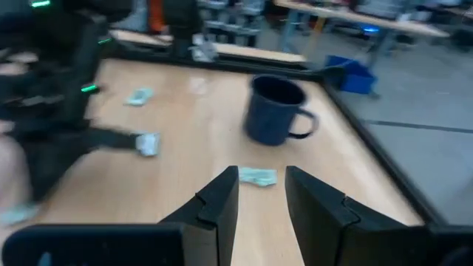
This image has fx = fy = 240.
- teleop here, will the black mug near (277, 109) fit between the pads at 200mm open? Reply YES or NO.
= YES.
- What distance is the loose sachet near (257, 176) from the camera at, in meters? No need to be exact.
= 0.35
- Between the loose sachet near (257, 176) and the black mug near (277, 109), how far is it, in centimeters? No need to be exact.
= 10
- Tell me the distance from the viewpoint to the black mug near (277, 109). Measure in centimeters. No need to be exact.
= 36
